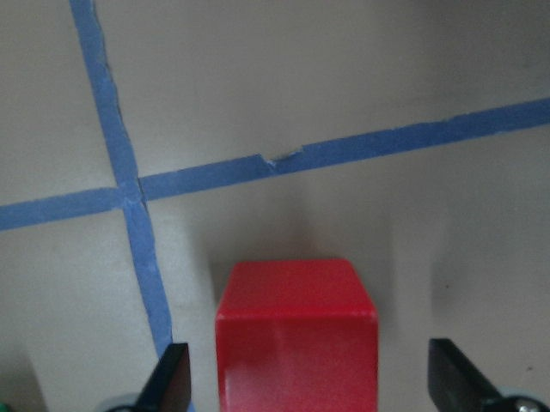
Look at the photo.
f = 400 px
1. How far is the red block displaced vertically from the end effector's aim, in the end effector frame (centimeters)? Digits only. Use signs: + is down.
-2.8
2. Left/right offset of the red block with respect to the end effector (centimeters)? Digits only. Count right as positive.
-0.6
